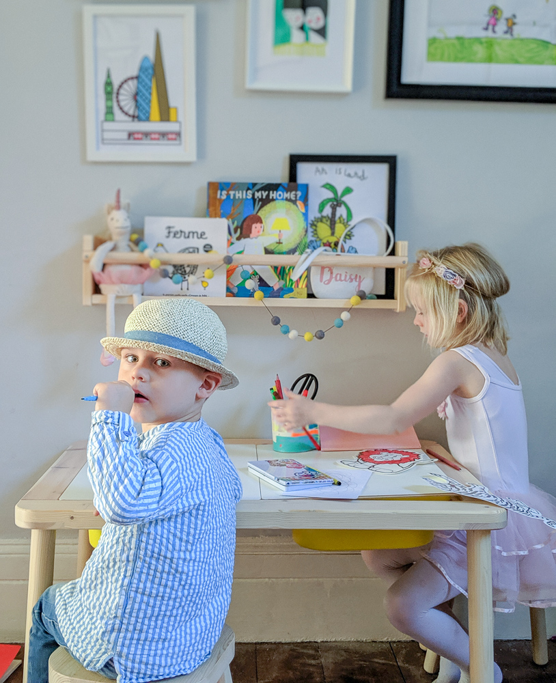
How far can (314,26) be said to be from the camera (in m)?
1.58

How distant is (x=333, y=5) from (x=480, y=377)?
1007 millimetres

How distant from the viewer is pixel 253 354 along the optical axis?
1690mm

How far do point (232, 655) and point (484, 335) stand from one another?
0.88m

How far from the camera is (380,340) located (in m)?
1.70

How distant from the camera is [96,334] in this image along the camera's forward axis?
5.44ft

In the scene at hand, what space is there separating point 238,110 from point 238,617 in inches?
54.3

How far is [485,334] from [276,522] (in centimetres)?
67

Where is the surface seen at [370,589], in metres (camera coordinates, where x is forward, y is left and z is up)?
(1.73, -0.26, -0.70)

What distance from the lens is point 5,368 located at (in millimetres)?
1659

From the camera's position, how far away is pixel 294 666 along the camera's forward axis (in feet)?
5.25

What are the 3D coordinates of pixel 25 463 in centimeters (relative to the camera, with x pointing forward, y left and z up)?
(168, 69, -33)

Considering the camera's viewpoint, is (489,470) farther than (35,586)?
Yes

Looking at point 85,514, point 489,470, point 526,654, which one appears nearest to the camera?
point 85,514

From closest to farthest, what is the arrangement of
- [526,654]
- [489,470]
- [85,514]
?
[85,514]
[489,470]
[526,654]

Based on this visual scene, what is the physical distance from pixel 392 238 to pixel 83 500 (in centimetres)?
98

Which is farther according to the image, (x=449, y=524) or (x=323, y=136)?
(x=323, y=136)

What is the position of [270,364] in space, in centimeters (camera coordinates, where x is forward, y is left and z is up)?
(170, 2, -6)

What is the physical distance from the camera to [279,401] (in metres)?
1.44

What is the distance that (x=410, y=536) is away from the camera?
1313 mm

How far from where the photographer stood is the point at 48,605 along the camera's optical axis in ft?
3.53

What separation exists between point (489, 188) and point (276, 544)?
1141 millimetres

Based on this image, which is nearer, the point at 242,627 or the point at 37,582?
the point at 37,582
